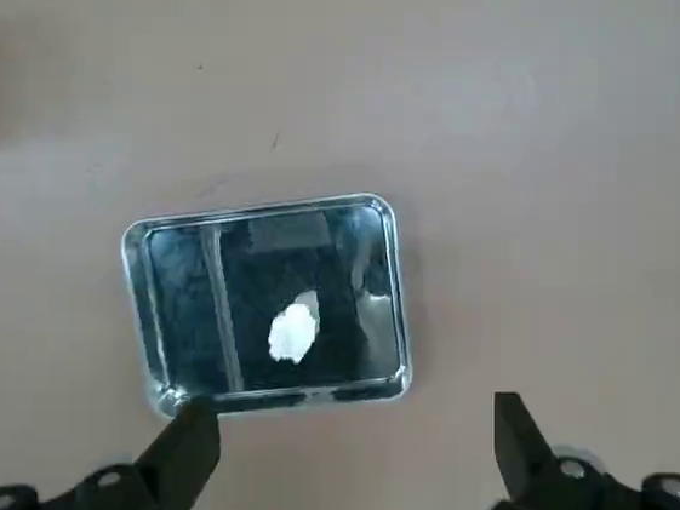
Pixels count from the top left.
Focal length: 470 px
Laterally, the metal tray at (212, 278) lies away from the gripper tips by 16.4 centimeters left.
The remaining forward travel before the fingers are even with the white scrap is 30.5 centimeters.
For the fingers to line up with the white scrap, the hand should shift 8.2 centimeters left.
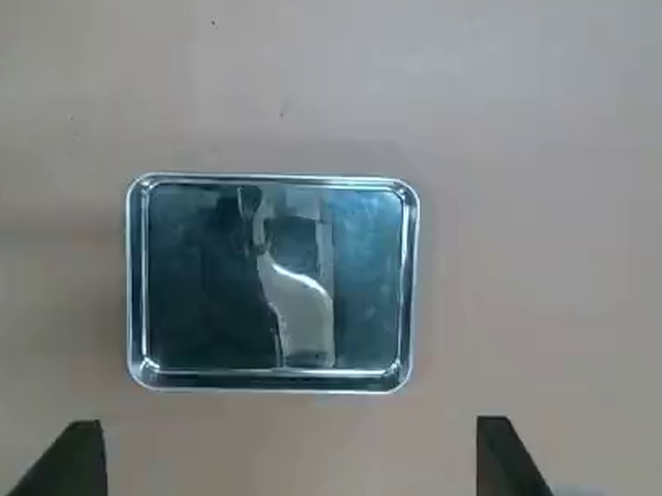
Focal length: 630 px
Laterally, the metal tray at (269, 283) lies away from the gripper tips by 5.0 centimeters left.
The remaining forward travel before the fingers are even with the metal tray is 42.8 centimeters.
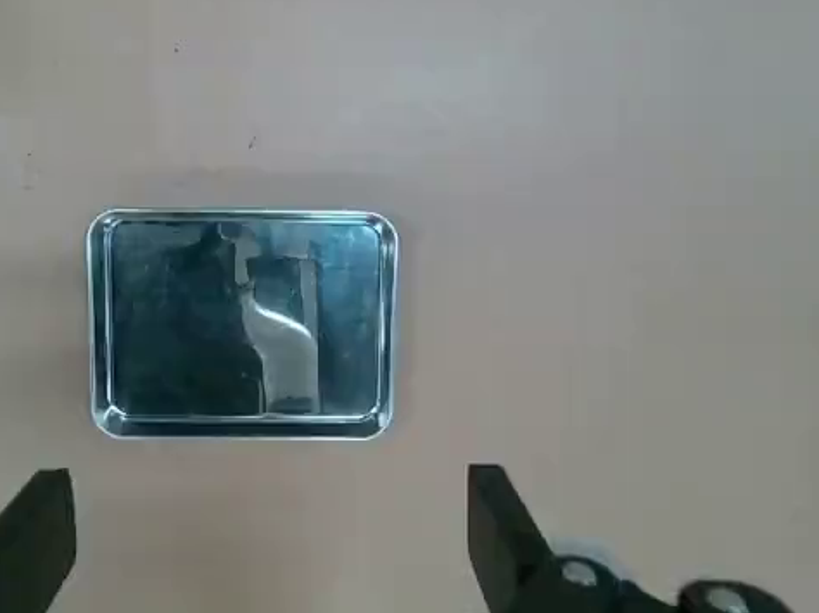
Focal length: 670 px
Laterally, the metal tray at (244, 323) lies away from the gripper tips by 5.4 centimeters left.
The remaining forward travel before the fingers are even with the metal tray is 42.9 centimeters.
